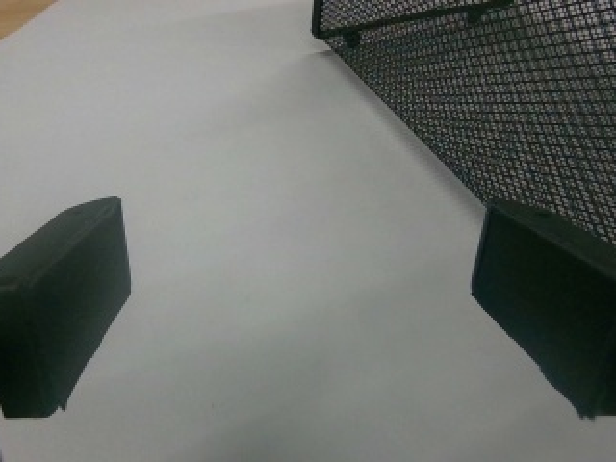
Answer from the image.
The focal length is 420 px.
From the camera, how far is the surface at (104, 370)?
The surface at (104, 370) has a depth from the camera of 0.140 m.

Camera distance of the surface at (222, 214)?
The scene depth at the surface at (222, 214) is 0.193 m.

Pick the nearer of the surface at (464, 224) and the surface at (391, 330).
Of the surface at (464, 224) and the surface at (391, 330), the shallower in depth is the surface at (391, 330).

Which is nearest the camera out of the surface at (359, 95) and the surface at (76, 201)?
Looking at the surface at (359, 95) and the surface at (76, 201), what sits nearer the lens is the surface at (76, 201).

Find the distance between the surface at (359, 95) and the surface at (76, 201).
The 3D distance between the surface at (359, 95) and the surface at (76, 201) comes to 0.179 m.

